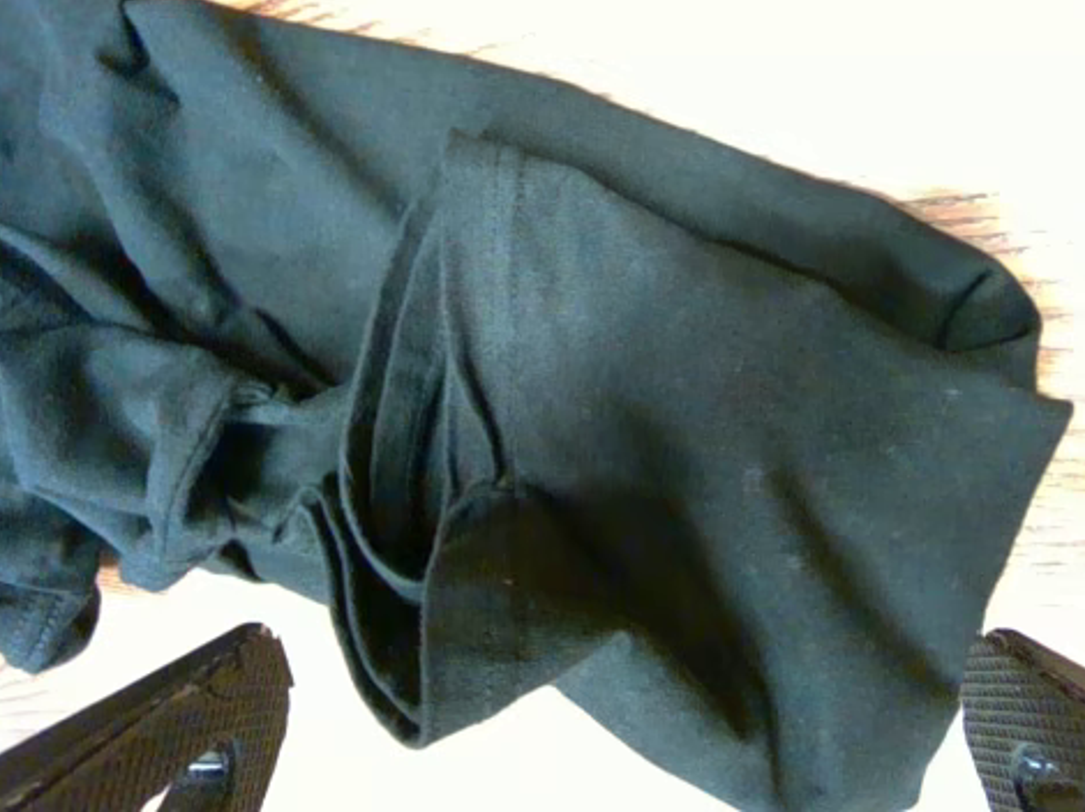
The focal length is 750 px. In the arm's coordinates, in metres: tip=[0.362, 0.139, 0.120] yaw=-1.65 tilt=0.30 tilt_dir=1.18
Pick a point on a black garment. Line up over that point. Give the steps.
Black garment: pixel (382, 335)
Spot straight below the gripper: (748, 387)
Error right in the image ≈ -0.108 m
Error up in the image ≈ 0.006 m
Image right, in the arm's axes = (cos(yaw), sin(yaw)) = (cos(-1.65), sin(-1.65)) = (-0.079, -0.997)
Image up, in the arm's axes = (-sin(yaw), cos(yaw)) = (0.997, -0.079)
Move = error right × image right + error up × image up = -0.108 × (-0.079, -0.997) + 0.006 × (0.997, -0.079) = (0.015, 0.107) m
Goal = tip + move = (0.362, 0.139) + (0.015, 0.107) = (0.377, 0.246) m
Distance to move = √(0.015² + 0.107²) = 0.108 m
Already lined up (within 0.02 m)? 0.108 ≥ 0.02, so no
